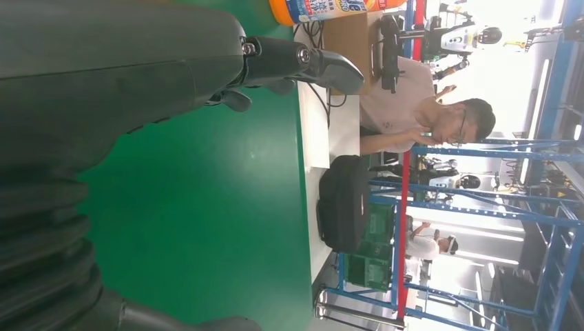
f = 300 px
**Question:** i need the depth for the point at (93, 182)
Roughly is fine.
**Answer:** 28 centimeters

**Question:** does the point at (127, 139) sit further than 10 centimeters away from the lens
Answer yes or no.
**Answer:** Yes

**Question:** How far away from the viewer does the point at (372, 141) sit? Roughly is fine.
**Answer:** 133 centimeters

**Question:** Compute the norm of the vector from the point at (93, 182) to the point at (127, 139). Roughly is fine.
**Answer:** 5 centimeters

